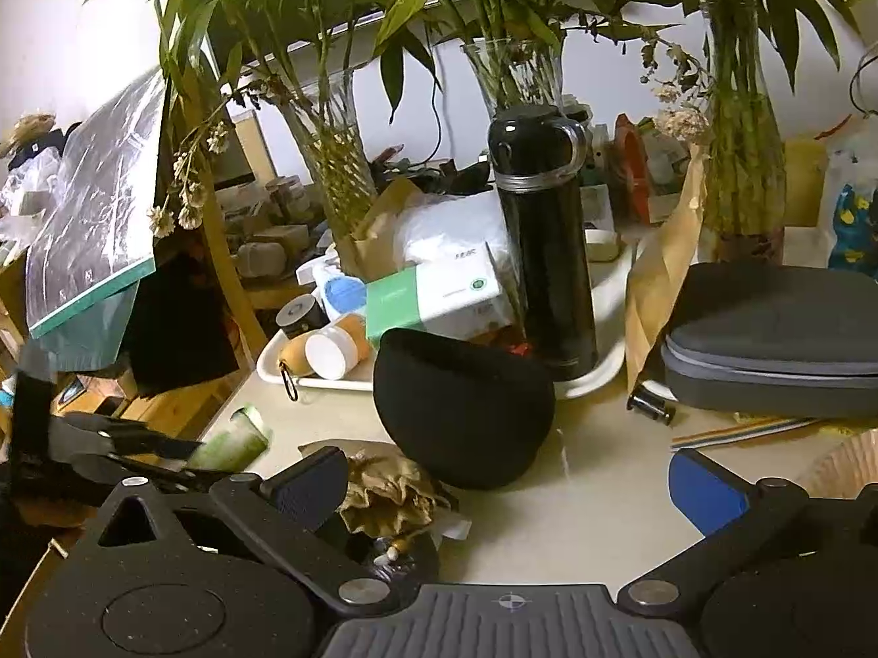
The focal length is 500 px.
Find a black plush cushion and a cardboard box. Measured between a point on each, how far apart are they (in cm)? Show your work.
Black plush cushion: at (471, 411), depth ≈ 32.9 cm
Cardboard box: at (457, 299), depth ≈ 44.2 cm
Offset in the image plane ≈ 8.6 cm
Depth offset = 44.2 - 32.9 = 11.3 cm
Total distance = sqrt(offset in the image plane^2 + depth offset^2) = sqrt(8.6^2 + 11.3^2) = 14.2 cm
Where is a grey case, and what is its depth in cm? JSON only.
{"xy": [782, 340], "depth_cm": 33.1}
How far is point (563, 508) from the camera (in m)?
0.36
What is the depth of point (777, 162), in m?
0.45
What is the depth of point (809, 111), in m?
0.76
